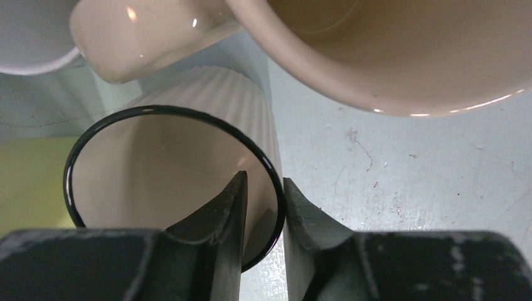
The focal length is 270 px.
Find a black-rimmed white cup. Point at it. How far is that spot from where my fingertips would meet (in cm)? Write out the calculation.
Where the fingertips would meet: at (264, 183), depth: about 14.9 cm
Black-rimmed white cup: at (155, 159), depth: about 17.6 cm
Ahead = object depth - fingertip depth = 17.6 - 14.9 = 2.7 cm
Right of the fingertips: about -7.2 cm
Down from the fingertips: about -1.2 cm
Straight-line distance = sqrt(ahead^2 + right^2 + down^2) = sqrt(2.7^2 + (-7.2)^2 + (-1.2)^2) = 7.8 cm
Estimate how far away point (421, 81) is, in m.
0.060
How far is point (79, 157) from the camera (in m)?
0.102
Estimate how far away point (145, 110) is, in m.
0.091
